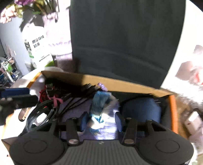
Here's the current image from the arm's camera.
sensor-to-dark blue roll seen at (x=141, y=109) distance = 0.139 m
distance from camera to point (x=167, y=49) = 0.131 m
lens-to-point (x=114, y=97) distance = 0.174 m
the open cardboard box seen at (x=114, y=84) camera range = 0.178 m
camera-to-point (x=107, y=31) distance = 0.173 m
